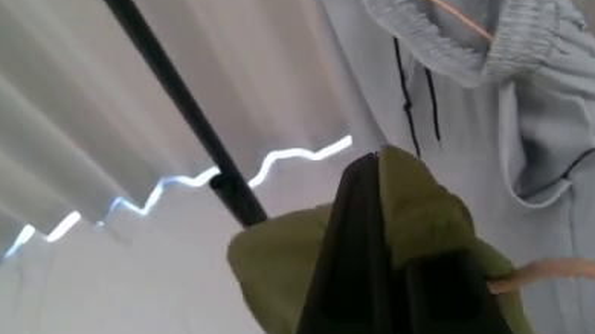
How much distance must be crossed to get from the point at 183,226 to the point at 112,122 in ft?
1.260

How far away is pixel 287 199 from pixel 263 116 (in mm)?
259

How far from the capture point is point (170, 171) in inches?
62.87

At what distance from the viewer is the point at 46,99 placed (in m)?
1.325

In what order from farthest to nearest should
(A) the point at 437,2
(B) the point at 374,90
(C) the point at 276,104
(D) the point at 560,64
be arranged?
(C) the point at 276,104, (B) the point at 374,90, (A) the point at 437,2, (D) the point at 560,64

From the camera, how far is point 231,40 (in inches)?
48.88

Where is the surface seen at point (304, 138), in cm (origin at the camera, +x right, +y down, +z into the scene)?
(2.4, -8.8, 152.4)

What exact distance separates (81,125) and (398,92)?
1100 millimetres

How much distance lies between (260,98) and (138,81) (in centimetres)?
31.9

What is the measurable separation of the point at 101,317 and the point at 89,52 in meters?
0.746

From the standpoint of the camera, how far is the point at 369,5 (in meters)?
0.463

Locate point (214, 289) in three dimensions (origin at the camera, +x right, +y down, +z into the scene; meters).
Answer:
(-0.231, 0.345, 1.407)

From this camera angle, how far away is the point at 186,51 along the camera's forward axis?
1.254 meters

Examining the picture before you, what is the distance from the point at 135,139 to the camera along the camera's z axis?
1477mm

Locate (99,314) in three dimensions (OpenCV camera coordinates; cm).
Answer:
(-56.8, 43.0, 146.5)

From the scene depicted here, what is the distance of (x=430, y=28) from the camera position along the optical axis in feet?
1.437

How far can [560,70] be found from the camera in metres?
0.354

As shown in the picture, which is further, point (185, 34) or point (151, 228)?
point (151, 228)

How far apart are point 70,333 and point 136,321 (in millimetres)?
202

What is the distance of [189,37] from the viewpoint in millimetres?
1231

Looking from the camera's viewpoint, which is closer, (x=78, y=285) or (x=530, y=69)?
(x=530, y=69)

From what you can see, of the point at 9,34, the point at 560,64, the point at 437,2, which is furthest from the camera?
the point at 9,34

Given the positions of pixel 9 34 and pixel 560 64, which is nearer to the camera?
pixel 560 64
